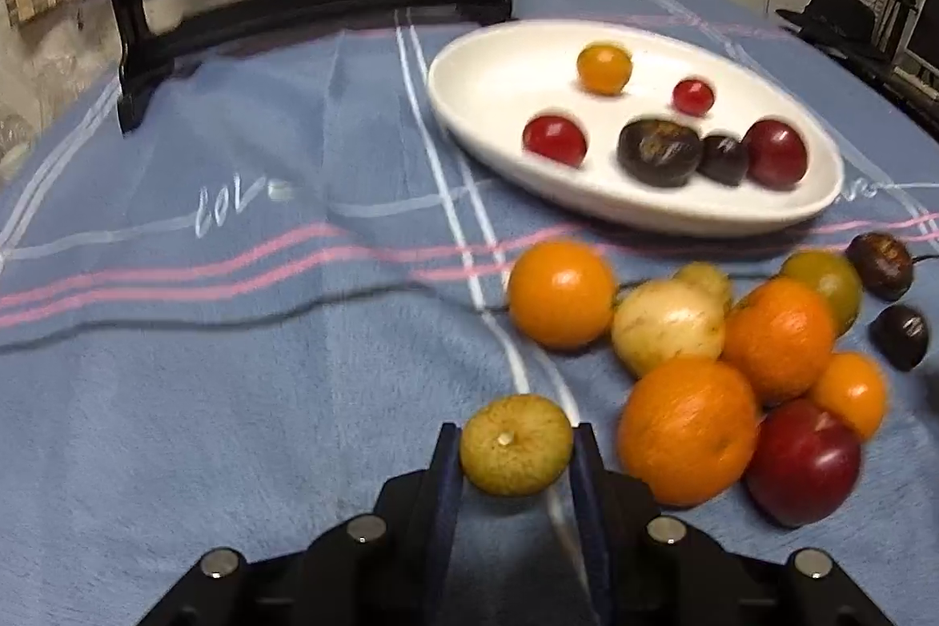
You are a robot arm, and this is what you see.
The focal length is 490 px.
Should the operator aim the camera further left or right to frame the red plum in the middle? Answer: right
If the robot grabbed at the view's centre and missed the red plum, which way should the next attempt move, left or right? Answer: right
